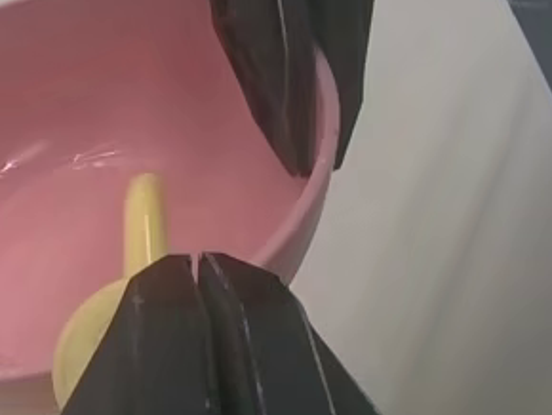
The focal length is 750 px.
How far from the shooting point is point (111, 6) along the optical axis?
207 mm

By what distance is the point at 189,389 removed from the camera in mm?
65

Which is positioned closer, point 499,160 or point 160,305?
point 160,305

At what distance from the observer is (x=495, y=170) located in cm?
42.4

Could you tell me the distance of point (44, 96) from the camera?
0.704 feet

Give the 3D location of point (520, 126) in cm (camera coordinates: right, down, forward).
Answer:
(13.1, -4.4, 44.2)

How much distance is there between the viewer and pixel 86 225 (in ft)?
0.659

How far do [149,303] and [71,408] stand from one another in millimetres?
14

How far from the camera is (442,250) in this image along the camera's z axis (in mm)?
394

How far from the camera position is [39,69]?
0.212 metres

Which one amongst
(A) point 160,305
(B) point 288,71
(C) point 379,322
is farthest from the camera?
(C) point 379,322

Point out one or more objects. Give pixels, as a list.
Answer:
- yellow nozzle [145, 214]

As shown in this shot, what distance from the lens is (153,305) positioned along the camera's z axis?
0.074 meters

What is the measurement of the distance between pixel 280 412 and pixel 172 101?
0.521 ft

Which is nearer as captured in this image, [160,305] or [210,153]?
[160,305]

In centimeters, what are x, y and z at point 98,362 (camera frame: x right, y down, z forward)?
(-1.7, 1.5, 7.0)

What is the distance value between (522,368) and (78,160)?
0.750ft
